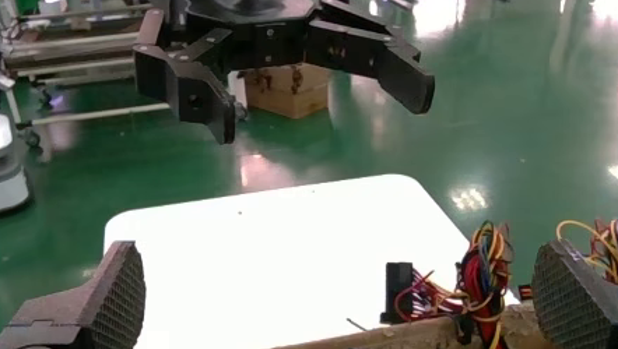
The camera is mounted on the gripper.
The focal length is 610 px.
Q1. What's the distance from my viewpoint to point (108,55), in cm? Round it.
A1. 306 centimetres

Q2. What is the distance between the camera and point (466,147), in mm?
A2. 2795 millimetres

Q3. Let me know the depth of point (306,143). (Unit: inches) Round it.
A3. 113 inches

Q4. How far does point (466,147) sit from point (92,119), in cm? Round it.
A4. 189 centimetres

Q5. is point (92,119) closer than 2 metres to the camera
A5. nope

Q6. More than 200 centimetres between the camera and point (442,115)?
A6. yep

